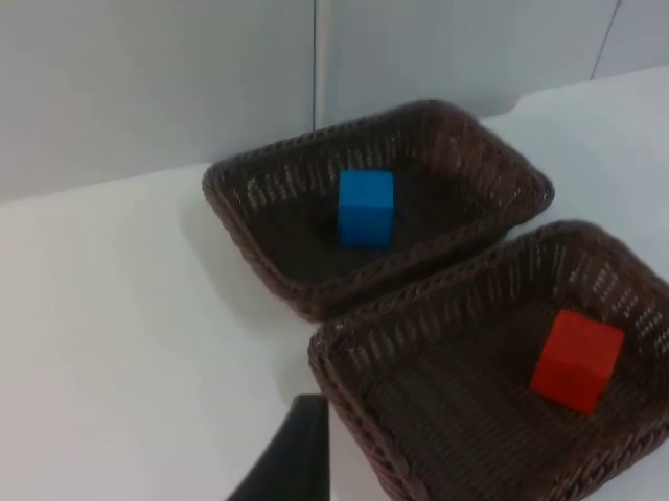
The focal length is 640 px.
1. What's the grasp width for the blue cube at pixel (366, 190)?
Approx. 48 mm.
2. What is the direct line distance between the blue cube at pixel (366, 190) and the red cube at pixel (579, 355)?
Approx. 227 mm.
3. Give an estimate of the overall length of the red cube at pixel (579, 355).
Approx. 68 mm.
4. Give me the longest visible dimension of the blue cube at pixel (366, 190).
Approx. 69 mm.
